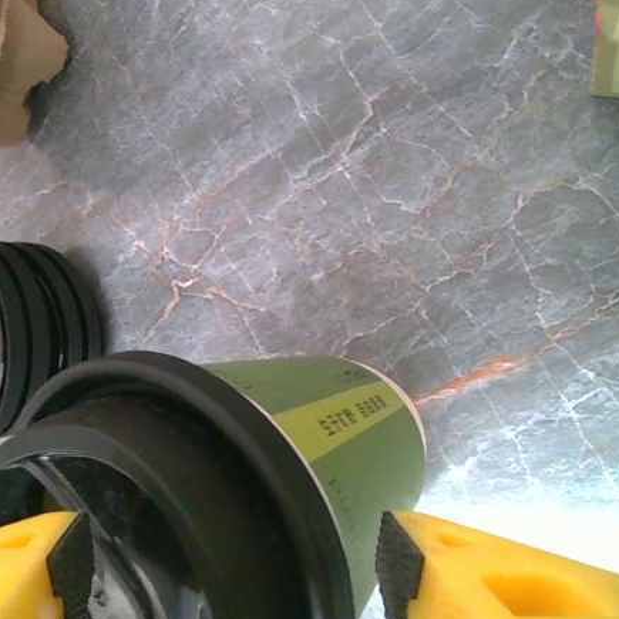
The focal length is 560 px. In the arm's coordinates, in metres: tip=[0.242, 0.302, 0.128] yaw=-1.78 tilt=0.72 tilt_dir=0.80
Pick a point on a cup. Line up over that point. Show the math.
Cup: pixel (340, 431)
Where the gripper would land: (234, 536)
Error right in the picture ≈ -0.001 m
Error up in the picture ≈ 0.008 m
Picture right, in the arm's axes = (cos(yaw), sin(yaw)) = (cos(-1.78), sin(-1.78)) = (-0.208, -0.978)
Picture up, in the arm's axes = (-sin(yaw), cos(yaw)) = (0.978, -0.208)
Move = error right × picture right + error up × picture up = -0.001 × (-0.208, -0.978) + 0.008 × (0.978, -0.208) = (0.008, -0.001) m
Target = tip + move = (0.242, 0.302) + (0.008, -0.001) = (0.250, 0.301) m
Length of the move = √(0.008² + (-0.001)²) = 0.008 m
Lined up already (within 0.02 m)? 0.008 < 0.02, so yes
